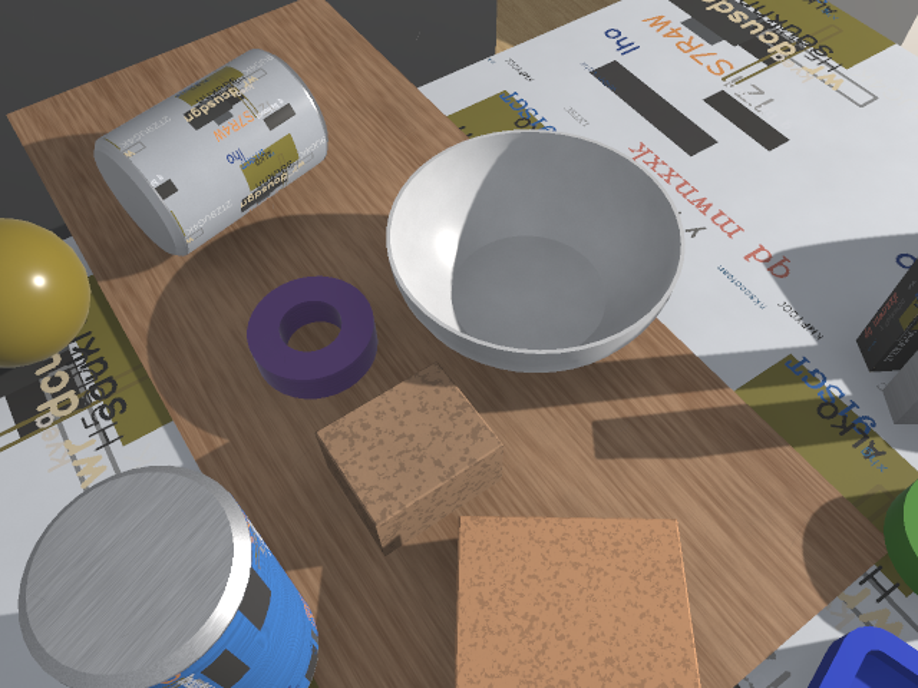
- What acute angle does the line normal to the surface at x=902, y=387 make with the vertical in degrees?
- 90 deg
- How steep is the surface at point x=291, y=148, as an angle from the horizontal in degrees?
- 81 deg
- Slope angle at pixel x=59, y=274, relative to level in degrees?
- 65 deg
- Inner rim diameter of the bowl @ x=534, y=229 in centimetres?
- 14.1 cm
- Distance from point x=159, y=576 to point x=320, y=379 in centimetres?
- 16.5 cm
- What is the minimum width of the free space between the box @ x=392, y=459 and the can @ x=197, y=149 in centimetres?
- 14.4 cm
